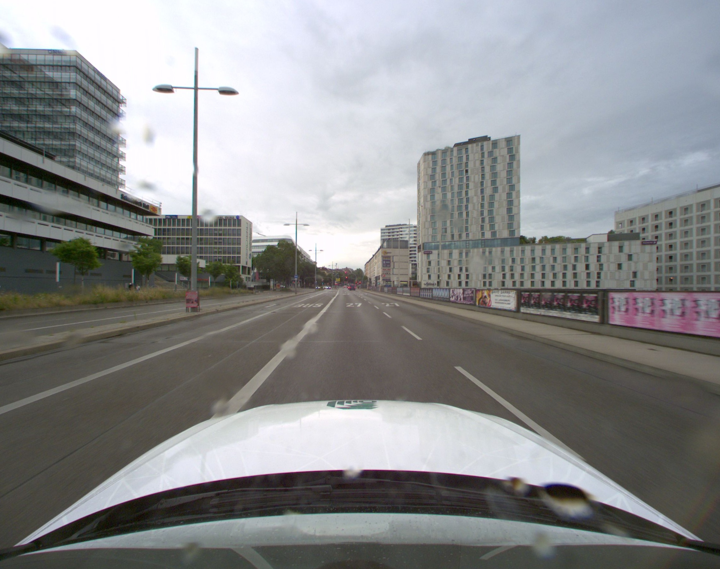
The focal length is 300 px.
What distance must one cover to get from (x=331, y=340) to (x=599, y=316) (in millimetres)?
7482

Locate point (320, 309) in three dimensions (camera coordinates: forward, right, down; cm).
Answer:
(1994, -266, 160)

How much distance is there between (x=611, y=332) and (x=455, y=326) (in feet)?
14.3

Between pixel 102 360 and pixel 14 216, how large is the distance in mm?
46430

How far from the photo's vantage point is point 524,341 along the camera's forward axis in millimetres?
8071

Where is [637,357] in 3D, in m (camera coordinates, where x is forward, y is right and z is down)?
(5.91, 5.16, 1.34)

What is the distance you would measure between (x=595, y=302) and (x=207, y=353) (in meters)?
10.4

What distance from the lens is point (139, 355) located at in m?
6.72

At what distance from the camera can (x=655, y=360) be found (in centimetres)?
566

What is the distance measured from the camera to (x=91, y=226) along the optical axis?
50.7m

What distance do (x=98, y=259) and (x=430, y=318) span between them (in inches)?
1156

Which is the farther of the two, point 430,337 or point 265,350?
point 430,337

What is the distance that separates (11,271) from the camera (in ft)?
117

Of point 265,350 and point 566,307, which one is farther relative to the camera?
point 566,307

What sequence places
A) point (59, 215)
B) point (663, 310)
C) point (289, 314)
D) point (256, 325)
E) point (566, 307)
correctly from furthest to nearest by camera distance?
point (59, 215) → point (289, 314) → point (256, 325) → point (566, 307) → point (663, 310)

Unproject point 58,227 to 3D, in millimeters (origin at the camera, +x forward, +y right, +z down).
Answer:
(40162, -41501, -7809)

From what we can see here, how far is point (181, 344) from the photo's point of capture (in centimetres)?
802

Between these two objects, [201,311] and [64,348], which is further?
[201,311]

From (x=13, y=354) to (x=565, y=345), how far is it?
41.7ft

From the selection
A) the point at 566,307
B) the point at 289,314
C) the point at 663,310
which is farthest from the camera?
the point at 289,314

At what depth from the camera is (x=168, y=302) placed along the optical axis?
32.2 metres

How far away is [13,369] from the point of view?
5.68 meters

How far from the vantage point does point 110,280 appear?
51380 millimetres
